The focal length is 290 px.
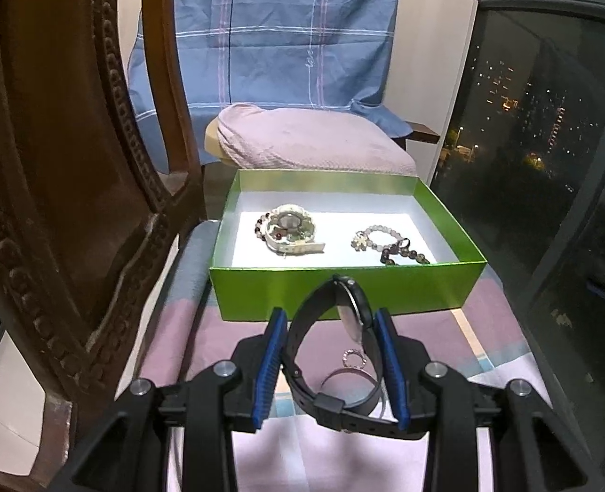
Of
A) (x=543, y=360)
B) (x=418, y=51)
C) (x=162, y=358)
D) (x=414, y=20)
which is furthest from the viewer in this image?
(x=418, y=51)

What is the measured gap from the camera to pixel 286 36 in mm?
806

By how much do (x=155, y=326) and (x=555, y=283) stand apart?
0.927 metres

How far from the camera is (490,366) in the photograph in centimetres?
23.7

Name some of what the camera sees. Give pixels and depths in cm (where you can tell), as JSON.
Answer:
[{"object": "dark bead bracelet", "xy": [401, 250]}, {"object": "black watch", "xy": [329, 366], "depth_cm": 24.6}, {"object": "green box", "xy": [415, 288], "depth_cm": 26.6}]

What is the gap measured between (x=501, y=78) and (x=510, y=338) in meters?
1.025

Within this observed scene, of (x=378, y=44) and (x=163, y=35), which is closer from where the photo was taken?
(x=163, y=35)

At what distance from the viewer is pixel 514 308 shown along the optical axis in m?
0.732

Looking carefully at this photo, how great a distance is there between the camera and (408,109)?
40.88 inches

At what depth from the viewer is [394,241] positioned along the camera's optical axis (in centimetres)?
39.5

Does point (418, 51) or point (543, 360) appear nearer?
point (543, 360)

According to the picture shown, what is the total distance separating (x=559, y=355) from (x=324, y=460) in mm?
830

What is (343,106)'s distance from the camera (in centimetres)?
95.7

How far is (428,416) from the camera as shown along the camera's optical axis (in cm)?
5.8

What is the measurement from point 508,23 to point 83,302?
4.400ft

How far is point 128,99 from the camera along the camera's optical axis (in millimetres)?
180

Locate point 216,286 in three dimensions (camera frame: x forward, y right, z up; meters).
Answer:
(0.246, -0.076, -0.035)

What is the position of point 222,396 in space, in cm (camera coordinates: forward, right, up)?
(6.9, -2.2, -4.0)
